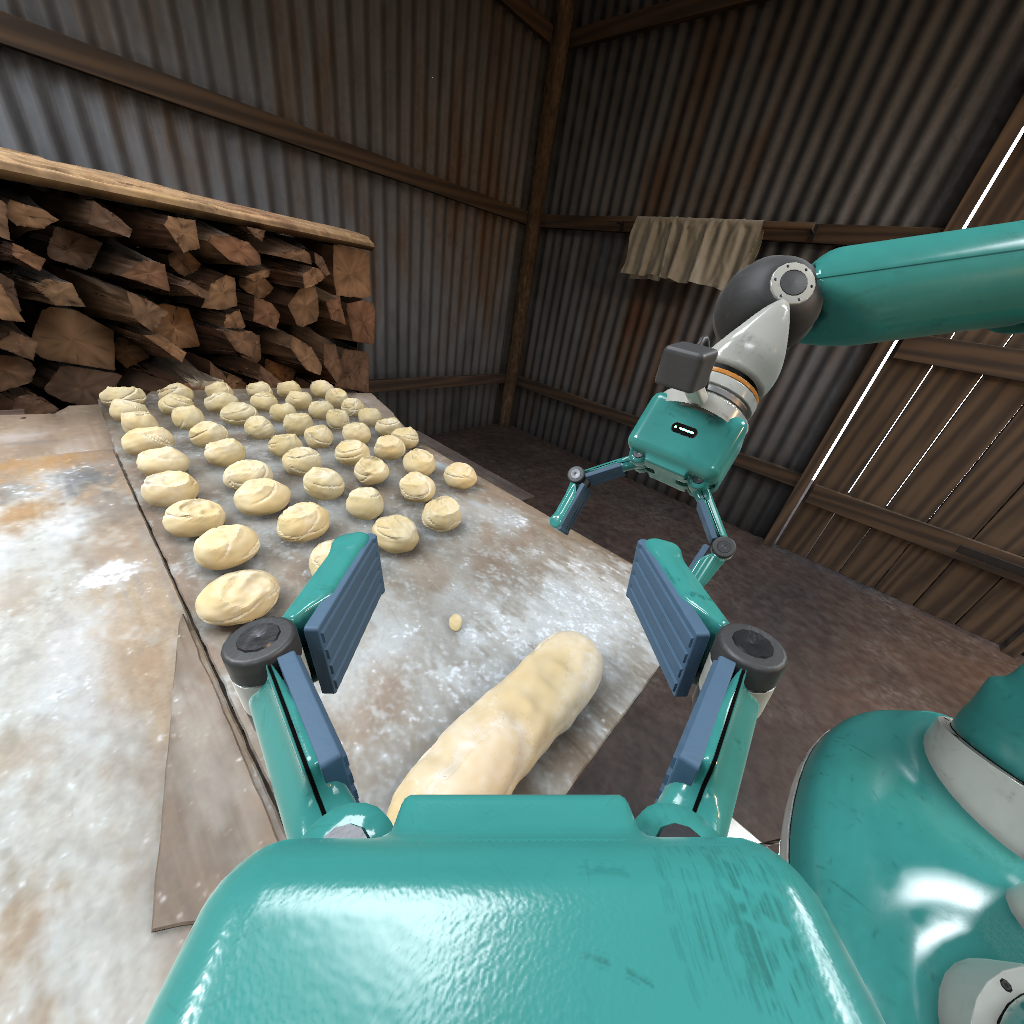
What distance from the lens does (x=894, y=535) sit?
70.17 inches

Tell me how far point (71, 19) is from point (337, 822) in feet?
7.412

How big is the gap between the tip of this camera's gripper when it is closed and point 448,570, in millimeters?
339

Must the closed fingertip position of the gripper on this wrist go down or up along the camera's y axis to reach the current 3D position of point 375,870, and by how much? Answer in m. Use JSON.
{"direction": "down", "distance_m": 0.020}

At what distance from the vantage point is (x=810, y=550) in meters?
2.051

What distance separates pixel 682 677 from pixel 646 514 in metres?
2.278

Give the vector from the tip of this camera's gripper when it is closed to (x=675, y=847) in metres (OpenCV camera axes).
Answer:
(0.021, 0.021, -0.088)

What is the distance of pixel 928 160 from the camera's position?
146.9cm

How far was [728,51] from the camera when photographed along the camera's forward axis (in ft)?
5.779

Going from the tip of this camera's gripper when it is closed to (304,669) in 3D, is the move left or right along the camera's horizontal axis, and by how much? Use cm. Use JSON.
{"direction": "left", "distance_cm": 4.4}

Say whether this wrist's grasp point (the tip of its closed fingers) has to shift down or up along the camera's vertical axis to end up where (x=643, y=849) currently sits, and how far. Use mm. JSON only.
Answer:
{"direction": "down", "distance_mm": 21}

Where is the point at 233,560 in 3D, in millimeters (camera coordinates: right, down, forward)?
(-290, 50, 403)

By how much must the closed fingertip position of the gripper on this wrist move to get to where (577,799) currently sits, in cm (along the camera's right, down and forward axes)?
(1.1, 2.0, -8.1)

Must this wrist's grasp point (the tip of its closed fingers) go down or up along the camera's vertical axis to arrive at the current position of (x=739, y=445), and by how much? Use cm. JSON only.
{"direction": "up", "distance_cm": 6.8}

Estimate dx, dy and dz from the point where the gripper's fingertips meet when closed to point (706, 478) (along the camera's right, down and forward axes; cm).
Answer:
(14.0, -4.4, 14.0)

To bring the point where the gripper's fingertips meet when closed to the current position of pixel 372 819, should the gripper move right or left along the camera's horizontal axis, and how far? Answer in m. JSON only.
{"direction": "left", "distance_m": 0.019}

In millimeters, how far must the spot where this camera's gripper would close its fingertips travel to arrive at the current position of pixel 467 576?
332

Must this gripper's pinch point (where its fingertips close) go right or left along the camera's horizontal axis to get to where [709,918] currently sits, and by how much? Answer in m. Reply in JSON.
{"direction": "right", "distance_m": 0.022}

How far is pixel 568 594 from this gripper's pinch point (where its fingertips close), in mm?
339

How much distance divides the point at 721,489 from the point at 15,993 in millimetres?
2608
